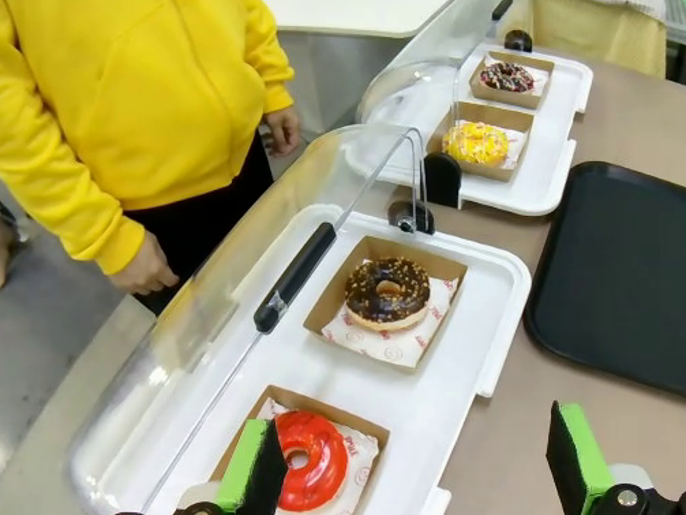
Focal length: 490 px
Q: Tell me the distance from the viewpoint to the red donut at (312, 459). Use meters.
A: roughly 0.401 m
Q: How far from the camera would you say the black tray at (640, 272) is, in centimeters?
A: roughly 51.8 cm
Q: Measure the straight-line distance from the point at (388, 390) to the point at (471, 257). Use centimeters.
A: roughly 18.4 cm
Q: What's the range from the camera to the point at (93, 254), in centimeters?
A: roughly 54.6 cm
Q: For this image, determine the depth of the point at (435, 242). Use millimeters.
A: roughly 566 mm
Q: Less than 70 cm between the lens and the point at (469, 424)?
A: yes
